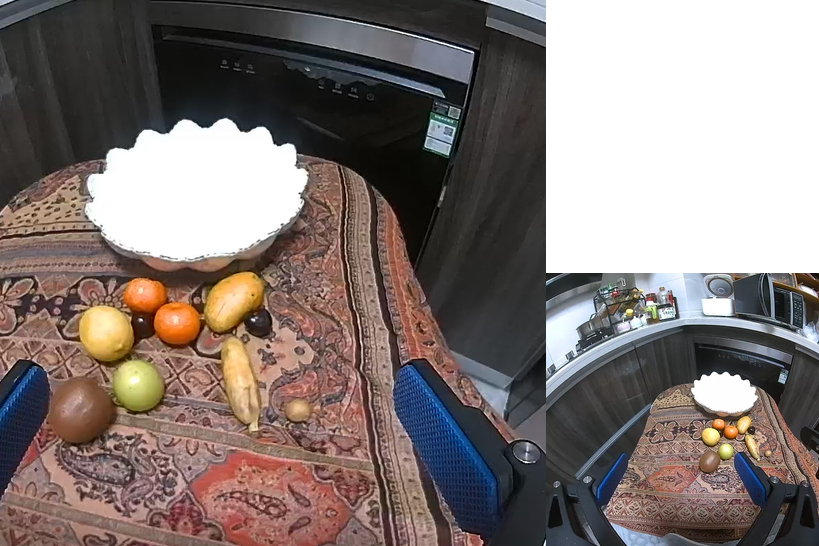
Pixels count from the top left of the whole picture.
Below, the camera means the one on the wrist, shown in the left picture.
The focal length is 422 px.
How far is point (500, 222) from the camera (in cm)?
57.1
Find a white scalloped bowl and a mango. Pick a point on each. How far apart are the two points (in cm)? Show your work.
White scalloped bowl: pixel (197, 199), depth ~ 59.4 cm
Mango: pixel (231, 300), depth ~ 43.4 cm
Difference in the image plane ~ 12.8 cm
Depth difference = 59.4 - 43.4 = 16.0 cm
Distance = sqrt(difference in the image plane**2 + depth difference**2) = sqrt(12.8**2 + 16.0**2) = 20.5 cm
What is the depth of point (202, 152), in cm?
62.6
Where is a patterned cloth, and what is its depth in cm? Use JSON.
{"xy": [270, 505], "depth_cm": 30.1}
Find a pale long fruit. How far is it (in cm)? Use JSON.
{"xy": [239, 380], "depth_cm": 37.0}
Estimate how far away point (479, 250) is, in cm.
62.7
